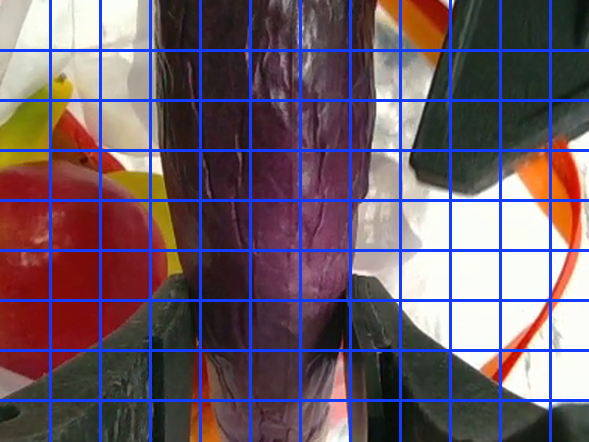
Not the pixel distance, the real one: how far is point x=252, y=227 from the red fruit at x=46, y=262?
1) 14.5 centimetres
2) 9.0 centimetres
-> 2
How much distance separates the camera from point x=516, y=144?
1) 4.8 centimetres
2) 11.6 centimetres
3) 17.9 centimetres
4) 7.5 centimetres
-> 2
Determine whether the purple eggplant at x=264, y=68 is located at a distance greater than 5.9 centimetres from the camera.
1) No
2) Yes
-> 2
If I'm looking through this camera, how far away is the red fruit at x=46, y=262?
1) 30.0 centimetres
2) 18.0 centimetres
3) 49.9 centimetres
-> 2
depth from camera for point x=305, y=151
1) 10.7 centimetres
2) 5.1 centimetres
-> 1
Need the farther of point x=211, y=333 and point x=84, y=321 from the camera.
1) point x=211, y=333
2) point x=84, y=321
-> 2
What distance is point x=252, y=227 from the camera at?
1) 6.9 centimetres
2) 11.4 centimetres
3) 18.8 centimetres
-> 2
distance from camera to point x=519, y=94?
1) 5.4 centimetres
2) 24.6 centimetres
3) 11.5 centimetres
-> 3
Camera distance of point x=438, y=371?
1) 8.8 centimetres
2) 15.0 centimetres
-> 1
